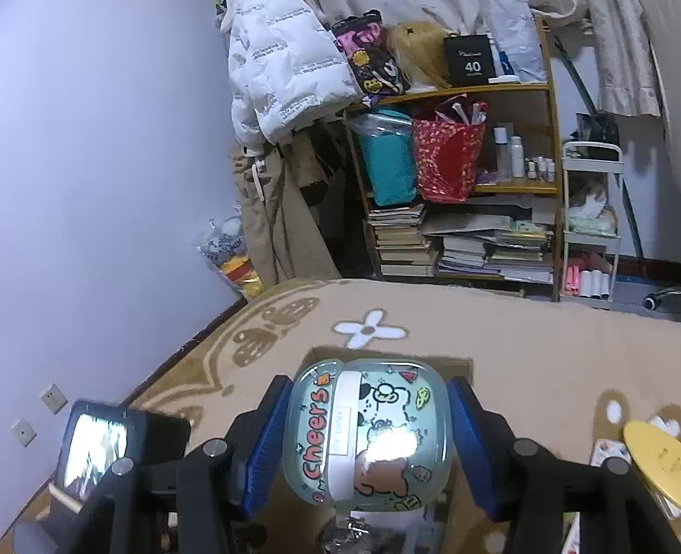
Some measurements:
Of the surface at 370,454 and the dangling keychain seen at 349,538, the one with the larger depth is the dangling keychain seen at 349,538.
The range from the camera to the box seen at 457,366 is 232mm.
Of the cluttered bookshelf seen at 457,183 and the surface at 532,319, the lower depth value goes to the surface at 532,319.
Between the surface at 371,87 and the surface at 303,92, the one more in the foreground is the surface at 303,92.
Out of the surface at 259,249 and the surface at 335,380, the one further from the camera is the surface at 259,249.
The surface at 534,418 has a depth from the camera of 269mm.
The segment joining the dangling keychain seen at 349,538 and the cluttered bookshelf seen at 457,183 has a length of 909mm.
